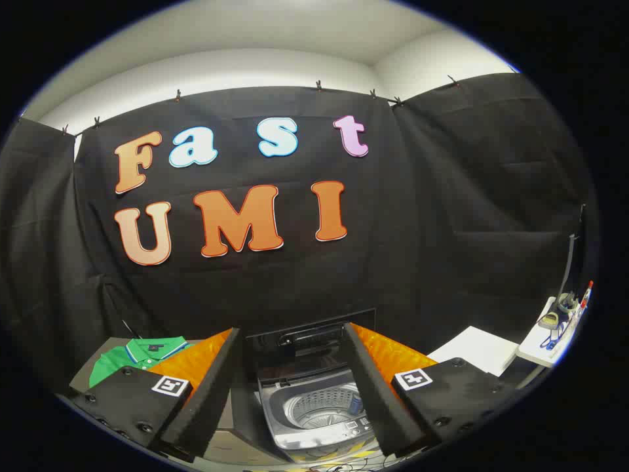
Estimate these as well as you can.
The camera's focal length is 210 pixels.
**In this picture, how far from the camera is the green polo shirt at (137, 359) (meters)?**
0.302

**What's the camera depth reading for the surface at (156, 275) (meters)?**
0.854

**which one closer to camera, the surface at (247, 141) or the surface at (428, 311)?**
surface at (247, 141)

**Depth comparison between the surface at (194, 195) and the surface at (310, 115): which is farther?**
surface at (310, 115)

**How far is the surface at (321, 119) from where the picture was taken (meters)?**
1.071

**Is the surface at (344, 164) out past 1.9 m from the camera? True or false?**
False.

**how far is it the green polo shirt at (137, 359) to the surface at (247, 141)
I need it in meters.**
1.121

